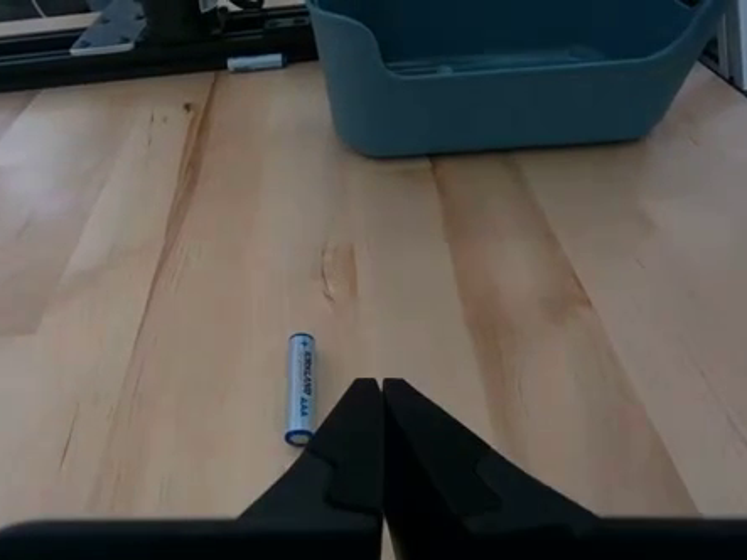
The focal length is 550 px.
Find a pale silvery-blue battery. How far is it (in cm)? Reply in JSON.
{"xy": [300, 343], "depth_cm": 20.4}
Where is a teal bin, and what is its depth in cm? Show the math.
Pixel: (462, 75)
Endpoints: (326, 78), (685, 78)
Apparent size = 685 - 326 = 359 px
Physical size ≈ 17.5 cm
Depth = focal length × physical size / apparent size = 550 × 17.5 / 359 = 26.8 cm
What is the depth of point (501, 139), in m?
0.292
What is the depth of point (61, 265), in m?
0.264
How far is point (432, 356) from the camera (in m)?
0.205
